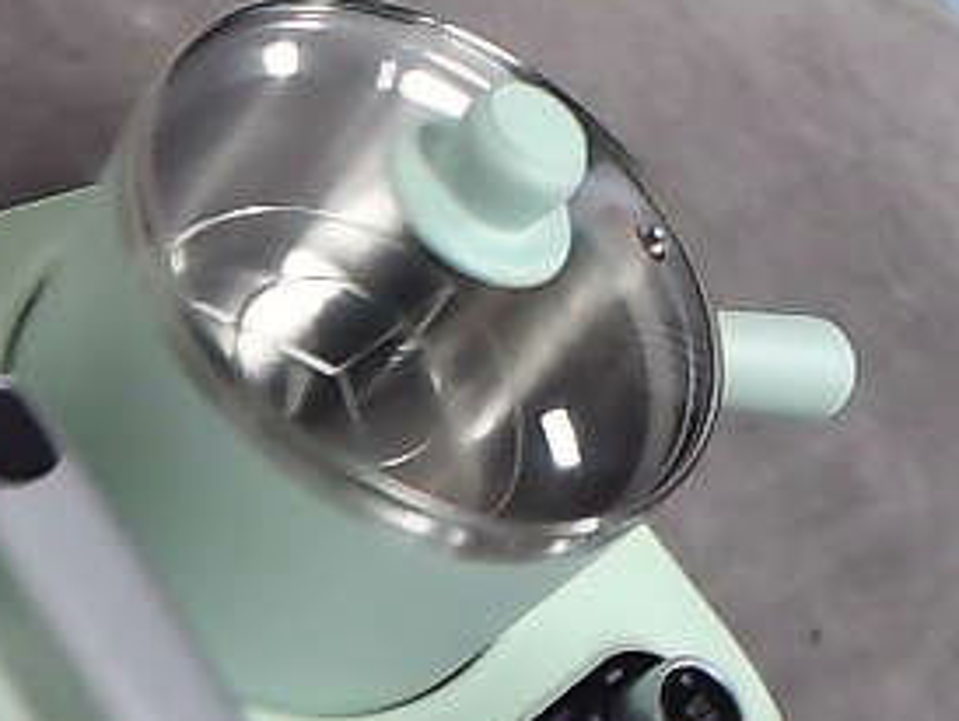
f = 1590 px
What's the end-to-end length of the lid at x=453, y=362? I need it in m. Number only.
0.15

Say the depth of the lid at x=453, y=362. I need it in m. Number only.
0.40

